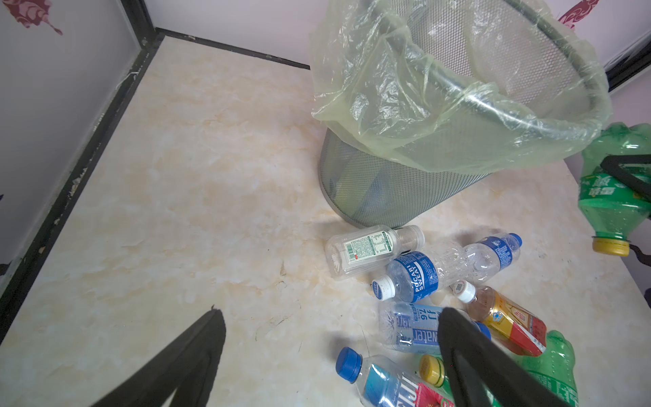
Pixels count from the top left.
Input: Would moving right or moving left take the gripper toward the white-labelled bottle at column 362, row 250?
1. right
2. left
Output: 1
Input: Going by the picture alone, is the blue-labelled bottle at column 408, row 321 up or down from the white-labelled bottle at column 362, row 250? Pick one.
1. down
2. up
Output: 1
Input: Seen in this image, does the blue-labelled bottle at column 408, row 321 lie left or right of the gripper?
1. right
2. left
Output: 1
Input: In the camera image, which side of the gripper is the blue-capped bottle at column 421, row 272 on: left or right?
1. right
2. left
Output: 1
